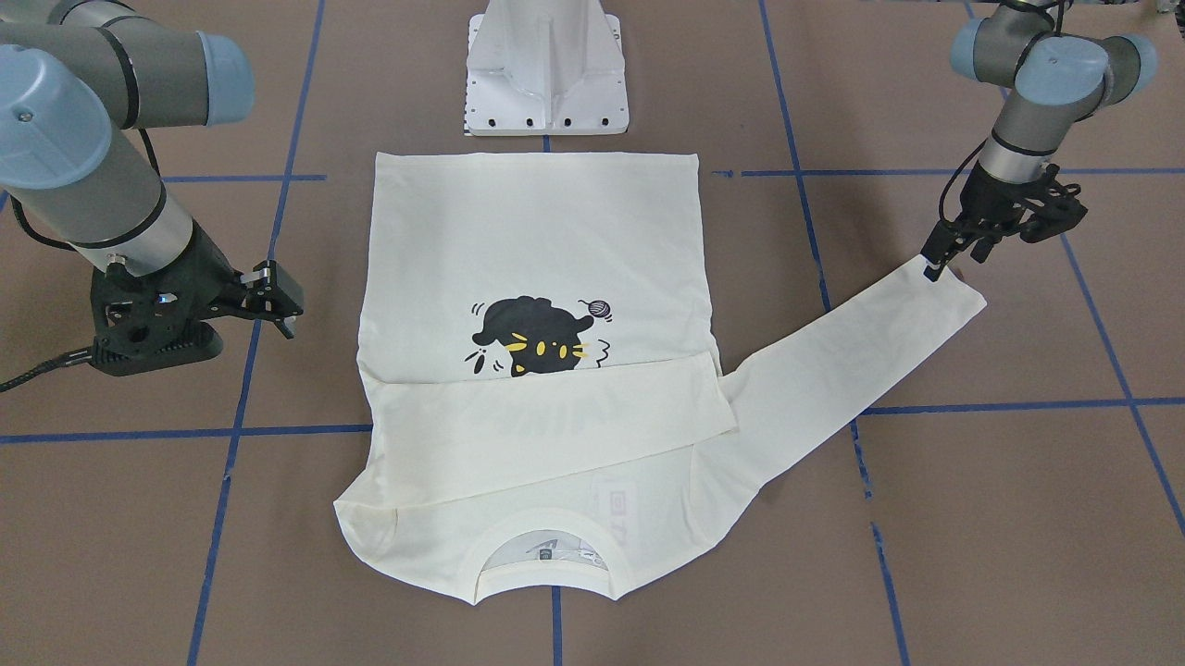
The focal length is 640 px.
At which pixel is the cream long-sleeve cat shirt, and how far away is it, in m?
(548, 392), 0.841 m
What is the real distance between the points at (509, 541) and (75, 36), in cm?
61.4
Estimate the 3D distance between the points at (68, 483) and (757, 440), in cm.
85.5
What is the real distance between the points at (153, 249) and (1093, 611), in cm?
104.2
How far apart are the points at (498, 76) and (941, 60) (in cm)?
78.5
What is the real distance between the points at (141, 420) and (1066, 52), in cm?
116.4
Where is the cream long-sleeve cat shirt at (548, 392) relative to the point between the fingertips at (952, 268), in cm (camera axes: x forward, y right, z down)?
-9.2, -58.3, 17.3
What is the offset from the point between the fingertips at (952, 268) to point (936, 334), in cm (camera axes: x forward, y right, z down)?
-1.9, -3.3, 9.6
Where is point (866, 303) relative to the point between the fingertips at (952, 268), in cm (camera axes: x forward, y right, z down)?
-0.8, -12.8, 5.2
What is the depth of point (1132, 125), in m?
1.117
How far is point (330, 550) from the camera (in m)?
0.756
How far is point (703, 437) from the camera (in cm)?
82.0
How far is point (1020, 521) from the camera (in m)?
0.810
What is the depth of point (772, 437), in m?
0.839
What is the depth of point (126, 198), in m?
0.426
